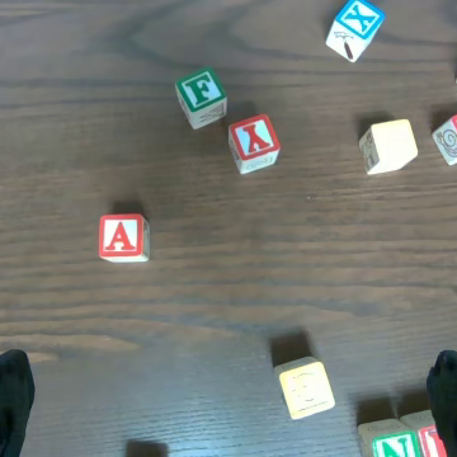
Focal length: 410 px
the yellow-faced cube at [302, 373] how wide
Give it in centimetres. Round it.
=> 3 cm
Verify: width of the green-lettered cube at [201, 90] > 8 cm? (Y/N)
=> N
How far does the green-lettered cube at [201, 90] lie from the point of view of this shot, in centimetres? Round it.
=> 31 cm
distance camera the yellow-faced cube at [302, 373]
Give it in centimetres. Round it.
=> 27 cm
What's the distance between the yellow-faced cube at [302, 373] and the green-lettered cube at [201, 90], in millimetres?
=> 216 mm
